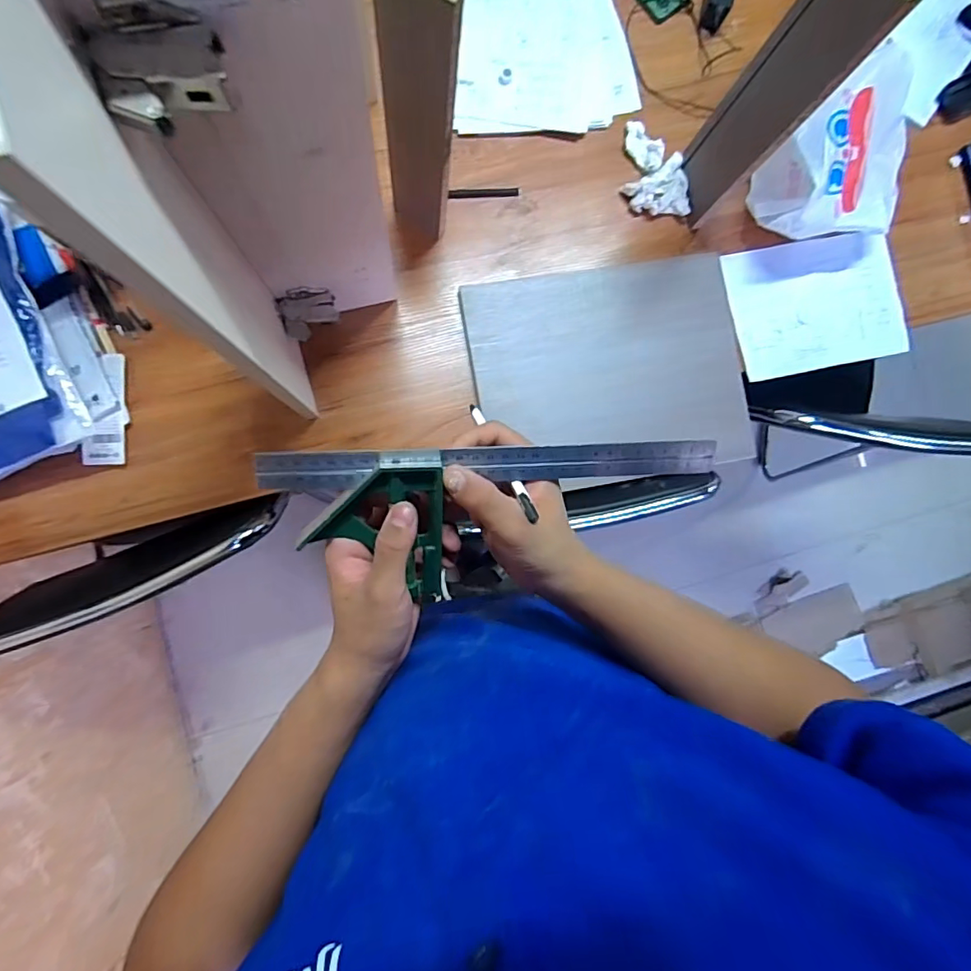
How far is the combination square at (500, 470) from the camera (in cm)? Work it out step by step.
Edge pixels: (259, 487), (713, 473)
Physical size: about 31.4 cm
Size in pixels = sqrt((713 - 259)^2 + (487 - 473)^2) = 454 px
Focal length: about 530 px
Depth = focal length * physical size / size in pixels = 530 * 31.4 / 454 = 36.7 cm
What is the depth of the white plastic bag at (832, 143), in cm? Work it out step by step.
Edge pixels: (756, 223), (912, 67)
Physical size: about 33.2 cm
Size in pixels = sqrt((912 - 756)^2 + (223 - 67)^2) = 221 px
Depth = focal length * physical size / size in pixels = 530 * 33.2 / 221 = 79.6 cm
